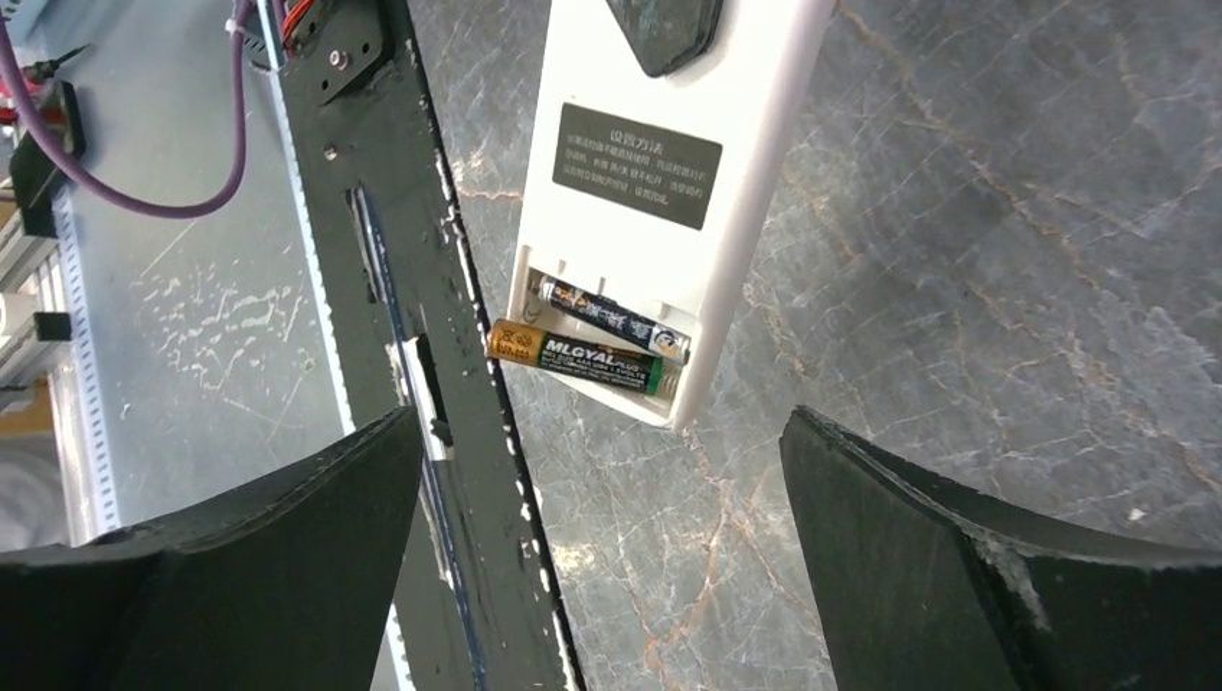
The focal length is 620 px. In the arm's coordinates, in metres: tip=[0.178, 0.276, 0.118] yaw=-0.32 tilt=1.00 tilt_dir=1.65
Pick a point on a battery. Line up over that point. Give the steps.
Battery: at (582, 305)
Where the gripper would land: (751, 390)
Offset right in the picture ≈ -0.002 m
Offset up in the picture ≈ 0.027 m
Picture right, in the arm's axes = (cos(yaw), sin(yaw)) = (cos(-0.32), sin(-0.32)) = (0.949, -0.315)
Picture up, in the arm's axes = (-sin(yaw), cos(yaw)) = (0.315, 0.949)
Move = offset right · picture right + offset up · picture up = -0.002 · (0.949, -0.315) + 0.027 · (0.315, 0.949) = (0.007, 0.026) m
Goal = tip + move = (0.178, 0.276) + (0.007, 0.026) = (0.185, 0.302) m
Distance to move = √(0.007² + 0.026²) = 0.027 m
Lined up to begin with (within 0.02 m)? 0.027 ≥ 0.02, so no
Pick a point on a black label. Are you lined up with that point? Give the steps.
Black label: at (630, 161)
Where the gripper would land: (751, 390)
Offset right in the picture ≈ 0.018 m (measured in the arm's xy plane; from this camera angle, the point appears left of the landing spot)
Offset up in the picture ≈ 0.053 m
Picture right, in the arm's axes = (cos(yaw), sin(yaw)) = (cos(-0.32), sin(-0.32)) = (0.949, -0.315)
Picture up, in the arm's axes = (-sin(yaw), cos(yaw)) = (0.315, 0.949)
Move = offset right · picture right + offset up · picture up = 0.018 · (0.949, -0.315) + 0.053 · (0.315, 0.949) = (0.034, 0.045) m
Goal = tip + move = (0.178, 0.276) + (0.034, 0.045) = (0.212, 0.321) m
Distance to move = √(0.034² + 0.045²) = 0.056 m
Lined up (within 0.02 m)? 0.056 ≥ 0.02, so no
